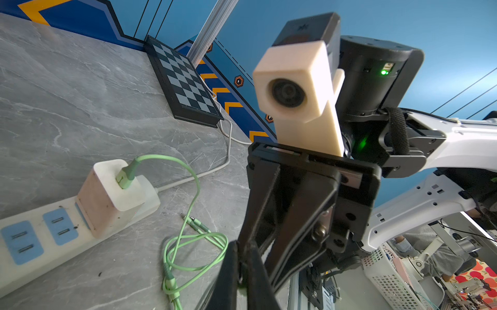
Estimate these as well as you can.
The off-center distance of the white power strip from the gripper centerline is 174 millimeters to the left.
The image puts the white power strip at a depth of 161 millimeters.
